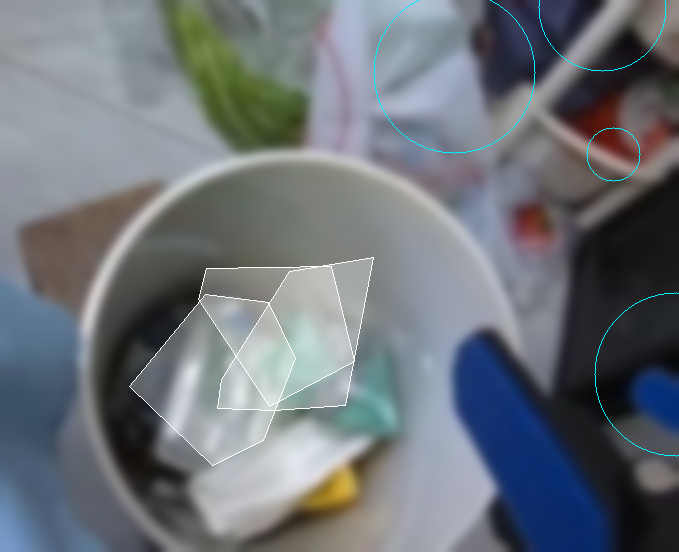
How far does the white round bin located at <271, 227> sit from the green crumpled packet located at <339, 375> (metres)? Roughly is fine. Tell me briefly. 0.10m or so.
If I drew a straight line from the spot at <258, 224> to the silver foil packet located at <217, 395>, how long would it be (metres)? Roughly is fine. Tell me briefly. Straight line: 0.11m.
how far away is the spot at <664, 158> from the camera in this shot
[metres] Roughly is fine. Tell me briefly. Somewhere near 0.76m.
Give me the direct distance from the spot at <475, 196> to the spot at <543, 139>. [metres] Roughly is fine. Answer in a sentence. I'd say 0.12m.
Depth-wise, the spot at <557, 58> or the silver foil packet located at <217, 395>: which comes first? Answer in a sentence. The silver foil packet located at <217, 395> is the nearer one.
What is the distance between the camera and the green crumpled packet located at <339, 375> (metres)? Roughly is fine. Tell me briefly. 0.38m or so.
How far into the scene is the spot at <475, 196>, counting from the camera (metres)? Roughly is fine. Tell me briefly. Around 0.85m.
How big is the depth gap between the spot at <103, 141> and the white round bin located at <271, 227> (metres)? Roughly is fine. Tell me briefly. Close to 0.43m.
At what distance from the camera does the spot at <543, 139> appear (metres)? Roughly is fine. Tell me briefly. Looks like 0.78m.
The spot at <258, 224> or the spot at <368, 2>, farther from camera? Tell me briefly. The spot at <368, 2>, by depth.
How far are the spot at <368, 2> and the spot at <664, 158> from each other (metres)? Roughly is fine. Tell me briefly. Roughly 0.43m.
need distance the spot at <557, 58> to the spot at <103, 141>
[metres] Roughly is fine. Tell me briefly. Close to 0.59m.
